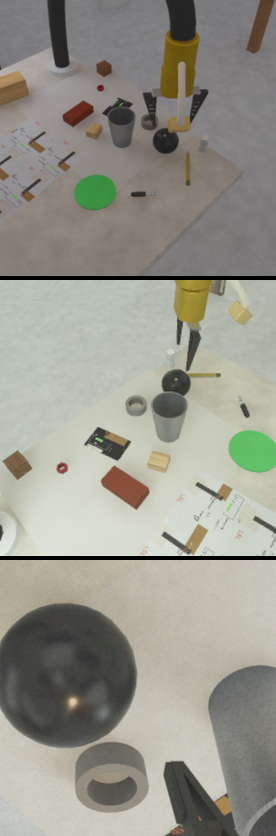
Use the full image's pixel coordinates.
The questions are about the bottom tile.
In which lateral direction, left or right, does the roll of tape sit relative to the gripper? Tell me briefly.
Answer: Right, as far as I can tell.
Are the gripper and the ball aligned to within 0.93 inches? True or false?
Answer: True
